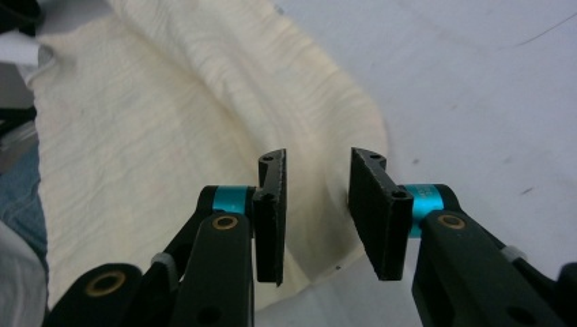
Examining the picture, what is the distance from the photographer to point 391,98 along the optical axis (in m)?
0.16

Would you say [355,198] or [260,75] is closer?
[355,198]

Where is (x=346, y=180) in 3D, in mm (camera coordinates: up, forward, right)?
(-8, 129, 25)

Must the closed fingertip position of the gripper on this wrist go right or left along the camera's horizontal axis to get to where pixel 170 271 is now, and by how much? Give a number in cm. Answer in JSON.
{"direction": "left", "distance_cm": 3.4}

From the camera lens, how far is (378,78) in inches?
6.47

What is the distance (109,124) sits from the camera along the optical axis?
210 millimetres

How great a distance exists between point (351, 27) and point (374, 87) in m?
0.05

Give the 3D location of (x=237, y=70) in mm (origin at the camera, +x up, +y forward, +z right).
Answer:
(58, 185, -32)

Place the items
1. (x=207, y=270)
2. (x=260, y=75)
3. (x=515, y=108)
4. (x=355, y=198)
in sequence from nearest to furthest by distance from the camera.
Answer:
(x=207, y=270)
(x=355, y=198)
(x=515, y=108)
(x=260, y=75)

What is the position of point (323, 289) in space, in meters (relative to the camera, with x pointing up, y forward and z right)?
(-0.054, 0.126, 0.015)

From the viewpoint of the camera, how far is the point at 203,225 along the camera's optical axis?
6.7cm

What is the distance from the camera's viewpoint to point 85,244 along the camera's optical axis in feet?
0.56

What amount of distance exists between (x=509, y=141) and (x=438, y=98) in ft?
0.12

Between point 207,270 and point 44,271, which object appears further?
point 44,271

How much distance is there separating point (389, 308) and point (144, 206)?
138mm

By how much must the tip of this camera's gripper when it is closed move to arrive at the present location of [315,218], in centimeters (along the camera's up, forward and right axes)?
(-1.8, 2.1, 0.3)

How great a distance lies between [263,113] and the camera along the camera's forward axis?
0.17m

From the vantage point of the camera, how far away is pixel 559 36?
14.6cm

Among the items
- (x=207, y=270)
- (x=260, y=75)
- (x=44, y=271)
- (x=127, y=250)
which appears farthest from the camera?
(x=44, y=271)

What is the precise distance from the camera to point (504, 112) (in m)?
0.14

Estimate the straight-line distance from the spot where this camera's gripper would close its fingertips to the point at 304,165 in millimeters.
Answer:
34

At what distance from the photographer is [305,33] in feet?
0.64

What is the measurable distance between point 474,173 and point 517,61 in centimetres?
6.6

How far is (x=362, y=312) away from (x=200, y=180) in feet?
0.35

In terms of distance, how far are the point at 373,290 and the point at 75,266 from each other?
16.2cm

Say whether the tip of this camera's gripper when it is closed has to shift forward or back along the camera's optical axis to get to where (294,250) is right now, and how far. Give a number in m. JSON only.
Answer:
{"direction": "forward", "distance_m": 0.024}

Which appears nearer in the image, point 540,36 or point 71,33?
point 540,36
